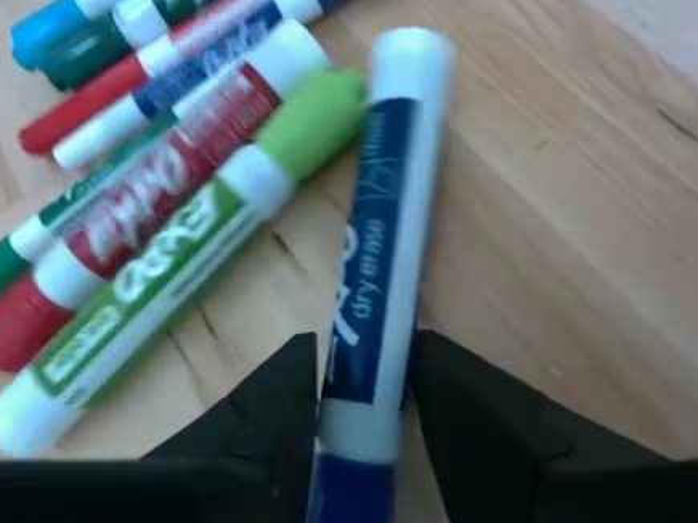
Input: the camera and the blue marker at 373,249 less than 11cm apart? (yes/no)
Output: yes
Input: the camera and the surface at 108,4 less than 6cm apart? (yes/no)
Output: no
Input: the camera and the surface at 294,440 less than 4cm apart? (yes/no)
Output: no
